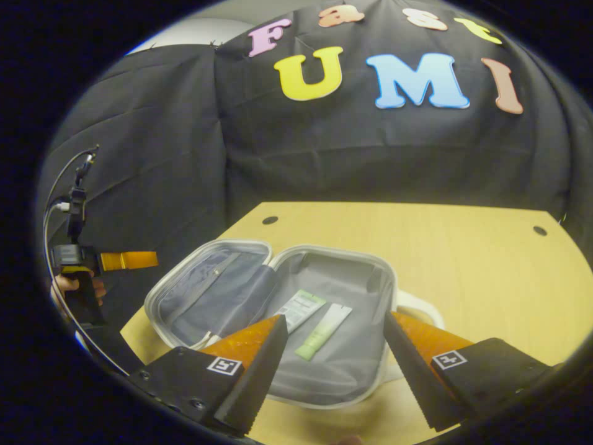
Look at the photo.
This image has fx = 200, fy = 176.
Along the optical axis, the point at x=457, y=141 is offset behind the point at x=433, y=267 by 0.12 meters.
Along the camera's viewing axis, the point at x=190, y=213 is 0.75 meters out.
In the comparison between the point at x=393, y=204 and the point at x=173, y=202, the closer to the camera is the point at x=393, y=204.
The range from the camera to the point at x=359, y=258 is 0.31 meters.
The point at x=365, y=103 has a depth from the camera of 0.51 meters.
